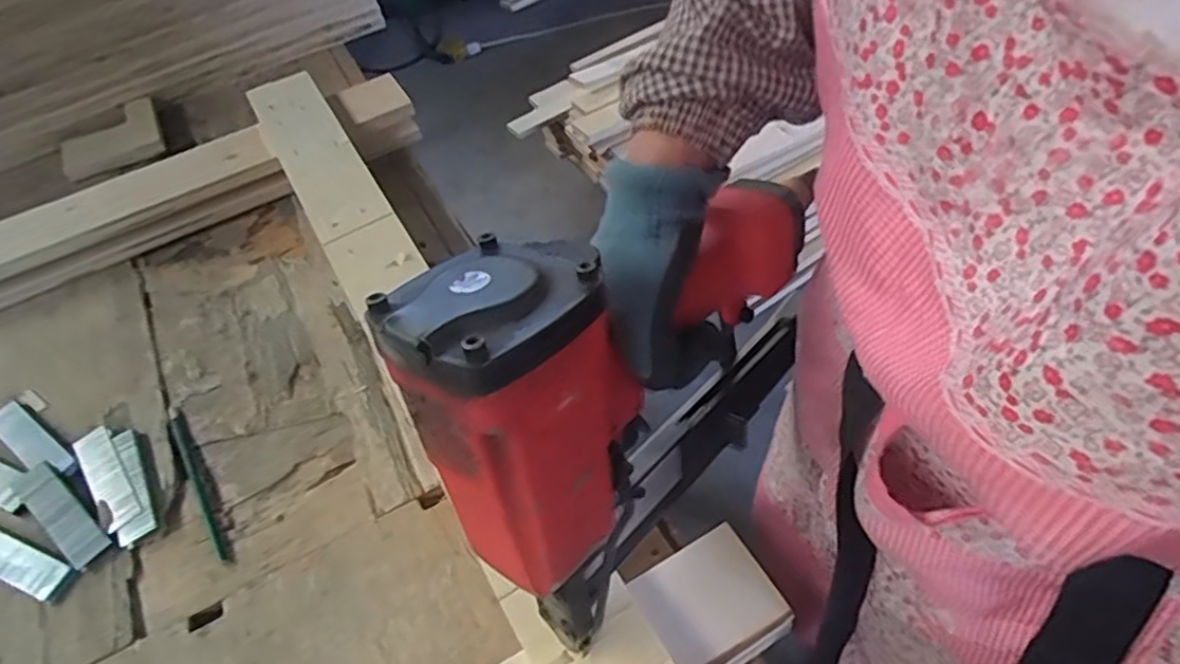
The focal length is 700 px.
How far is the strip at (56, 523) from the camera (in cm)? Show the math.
Edges: (26, 471), (95, 558)
True span ≈ 8.7 cm
Span in pixels = √((95 - 26)² + (558 - 471)²) = 111 px
Depth = focal length · true span / span in pixels = 700 · 8.7 / 111 = 54.9 cm
